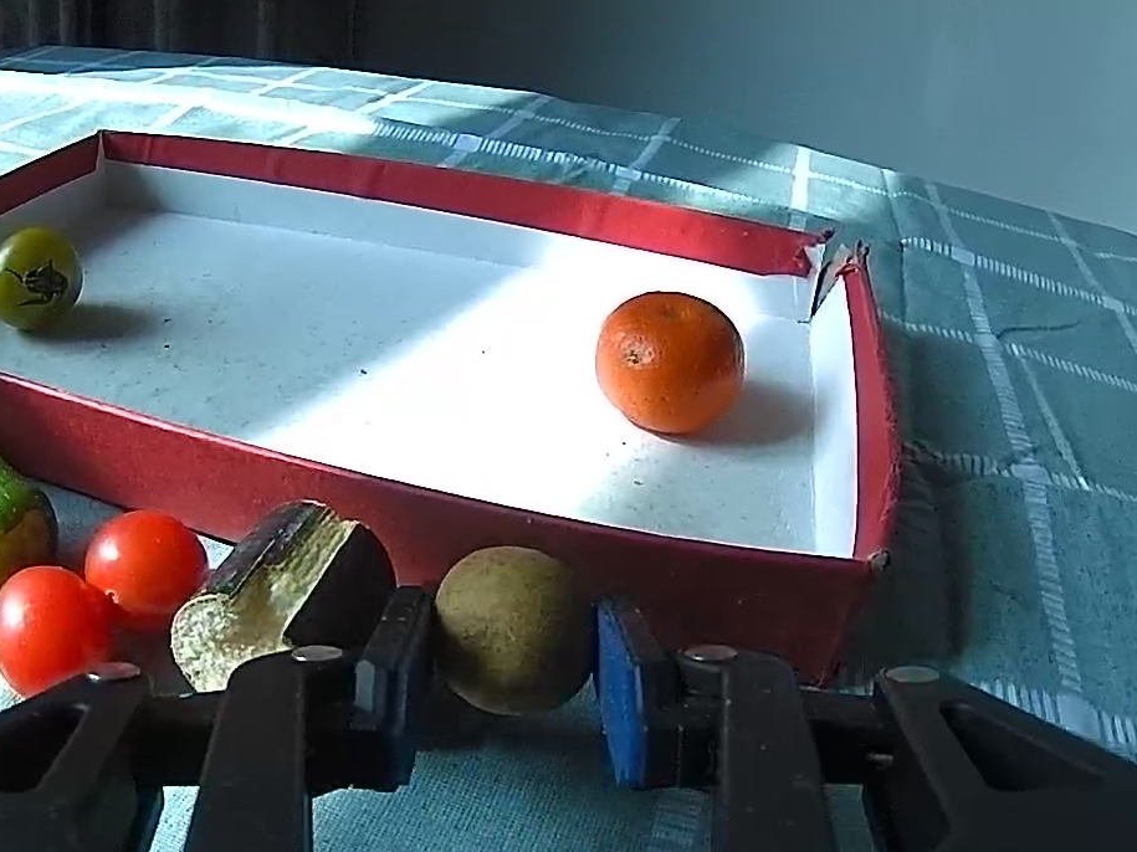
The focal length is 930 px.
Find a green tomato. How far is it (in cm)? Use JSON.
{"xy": [32, 276], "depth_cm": 26.9}
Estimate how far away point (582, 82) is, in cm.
119.0
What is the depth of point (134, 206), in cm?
38.2
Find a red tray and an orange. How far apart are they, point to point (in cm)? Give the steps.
Red tray: at (322, 487), depth ≈ 18.6 cm
Orange: at (667, 363), depth ≈ 25.3 cm
Offset across the image ≈ 8.6 cm
Depth offset = 25.3 - 18.6 = 6.7 cm
Distance = sqrt(offset across the image^2 + depth offset^2) = sqrt(8.6^2 + 6.7^2) = 10.9 cm
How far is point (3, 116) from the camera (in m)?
0.512
